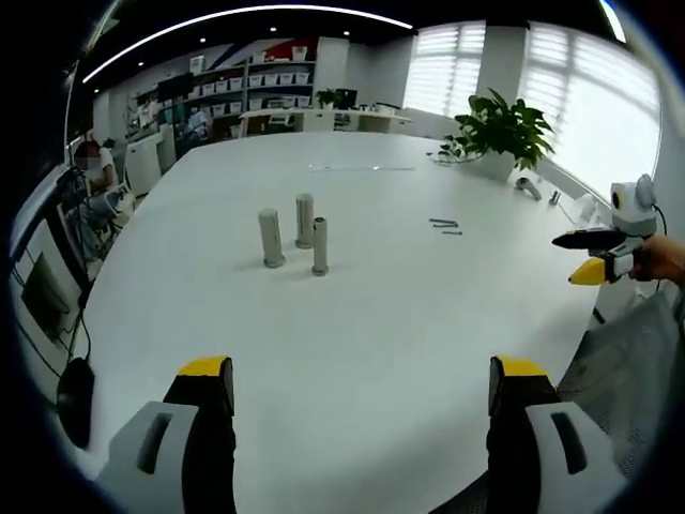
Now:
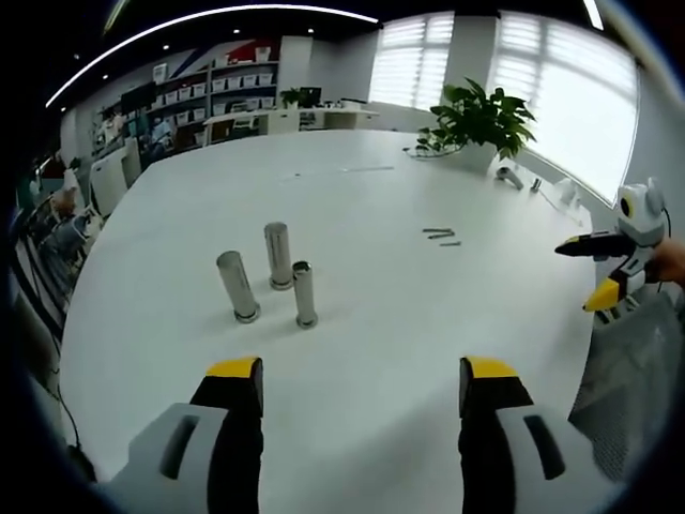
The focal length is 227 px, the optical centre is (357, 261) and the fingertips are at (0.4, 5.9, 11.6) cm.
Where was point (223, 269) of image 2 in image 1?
[262, 220]
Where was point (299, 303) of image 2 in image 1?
[315, 254]
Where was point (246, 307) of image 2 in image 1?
[274, 257]
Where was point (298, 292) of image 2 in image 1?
[315, 246]
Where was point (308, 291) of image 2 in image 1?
[324, 242]
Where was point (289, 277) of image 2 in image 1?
[311, 240]
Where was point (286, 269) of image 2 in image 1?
[309, 233]
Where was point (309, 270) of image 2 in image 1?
[326, 224]
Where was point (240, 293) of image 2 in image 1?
[271, 245]
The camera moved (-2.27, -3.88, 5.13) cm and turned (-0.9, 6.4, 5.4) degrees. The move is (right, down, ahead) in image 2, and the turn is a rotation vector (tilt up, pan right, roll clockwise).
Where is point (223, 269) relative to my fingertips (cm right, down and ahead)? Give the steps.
In image 1: (262, 220)
Lens distortion: too large to triangulate
Depth by eye ~ 13.8 cm
Right of the camera ~ -9.3 cm
Down from the camera ~ 0.6 cm
Offset = (right, down, depth) - fingertips = (-9.3, 0.6, 13.8) - (0.4, 5.9, 11.6) = (-9.7, -5.3, 2.2) cm
Between the fingers? no
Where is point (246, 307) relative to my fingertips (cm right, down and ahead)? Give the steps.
In image 1: (274, 257)
Lens distortion: too large to triangulate
Depth by eye ~ 17.0 cm
Right of the camera ~ -9.2 cm
Down from the camera ~ 3.9 cm
Offset = (right, down, depth) - fingertips = (-9.2, 3.9, 17.0) - (0.4, 5.9, 11.6) = (-9.6, -2.0, 5.4) cm
Between the fingers? no
